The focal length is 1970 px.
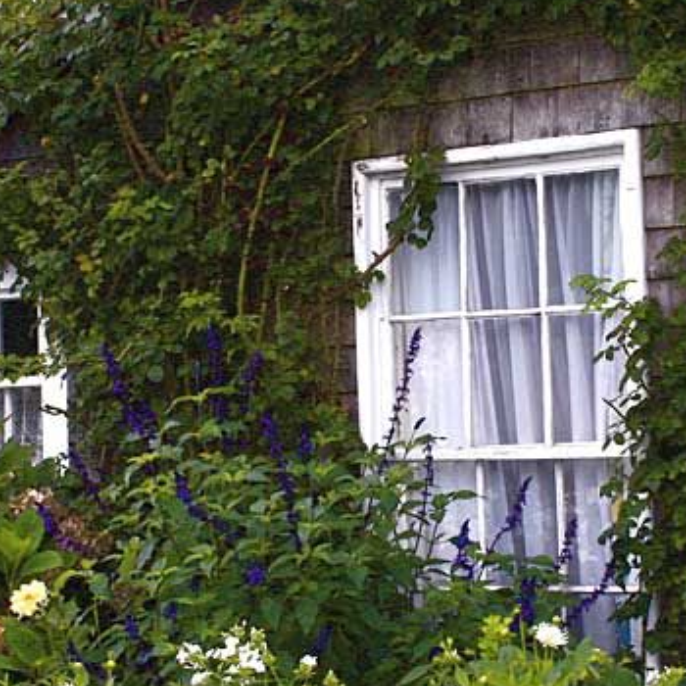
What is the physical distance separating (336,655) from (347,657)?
36mm

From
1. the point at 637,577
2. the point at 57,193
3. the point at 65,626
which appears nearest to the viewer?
the point at 65,626

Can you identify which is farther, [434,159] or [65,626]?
[434,159]

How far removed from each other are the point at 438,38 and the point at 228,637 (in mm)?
3103

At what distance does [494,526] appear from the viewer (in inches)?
270

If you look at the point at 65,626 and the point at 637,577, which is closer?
the point at 65,626

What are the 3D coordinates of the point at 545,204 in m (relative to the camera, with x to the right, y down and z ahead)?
(0.70, -0.48, 6.79)

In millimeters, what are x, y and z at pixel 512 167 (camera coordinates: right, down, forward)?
(590, -609, 6868)

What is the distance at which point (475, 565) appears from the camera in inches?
272

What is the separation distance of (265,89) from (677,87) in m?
1.63

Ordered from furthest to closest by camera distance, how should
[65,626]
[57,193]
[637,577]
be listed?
1. [57,193]
2. [637,577]
3. [65,626]

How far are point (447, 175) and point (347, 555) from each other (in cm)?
188

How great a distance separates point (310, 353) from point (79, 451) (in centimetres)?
112

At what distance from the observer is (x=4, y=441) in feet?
26.6

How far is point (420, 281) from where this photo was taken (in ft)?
23.2

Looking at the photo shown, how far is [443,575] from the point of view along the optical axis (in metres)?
6.31

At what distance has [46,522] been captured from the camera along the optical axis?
6453 millimetres

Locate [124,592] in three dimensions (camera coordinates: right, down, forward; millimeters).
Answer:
(-684, 782, 6151)

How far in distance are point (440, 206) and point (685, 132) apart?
1.00 meters

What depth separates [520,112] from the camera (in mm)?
6825

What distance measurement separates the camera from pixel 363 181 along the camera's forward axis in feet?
23.5

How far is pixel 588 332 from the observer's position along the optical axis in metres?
6.68
